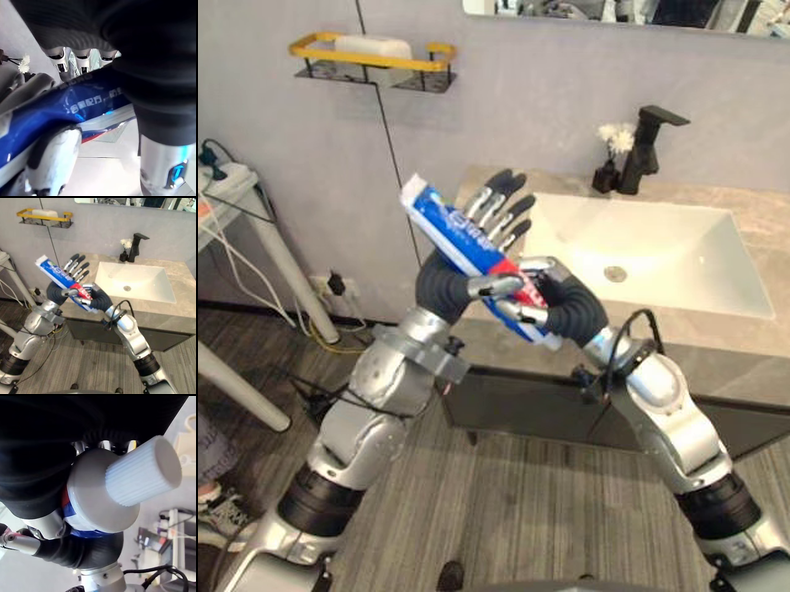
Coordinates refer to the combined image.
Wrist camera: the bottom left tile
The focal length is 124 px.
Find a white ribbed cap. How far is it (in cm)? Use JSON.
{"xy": [143, 471], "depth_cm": 6.8}
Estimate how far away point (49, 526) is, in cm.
10.7
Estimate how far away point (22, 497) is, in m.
0.060
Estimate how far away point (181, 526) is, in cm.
85.0
